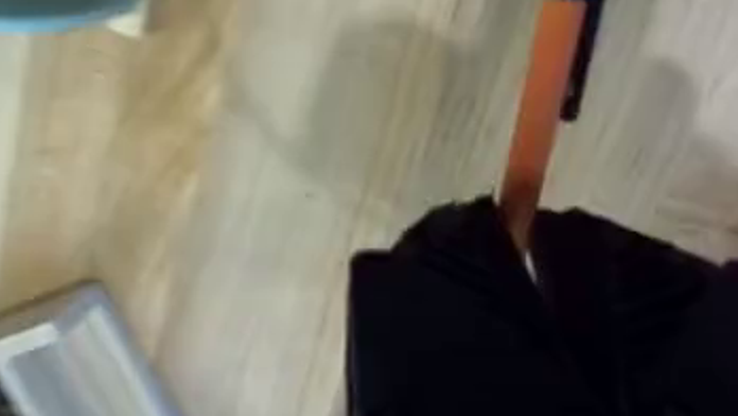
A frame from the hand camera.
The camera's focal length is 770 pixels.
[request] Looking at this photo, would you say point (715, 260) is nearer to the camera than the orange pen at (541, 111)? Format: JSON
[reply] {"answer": false}
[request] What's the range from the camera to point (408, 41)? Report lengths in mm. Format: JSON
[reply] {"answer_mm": 304}
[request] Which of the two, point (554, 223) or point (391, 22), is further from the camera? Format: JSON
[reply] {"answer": "point (391, 22)"}
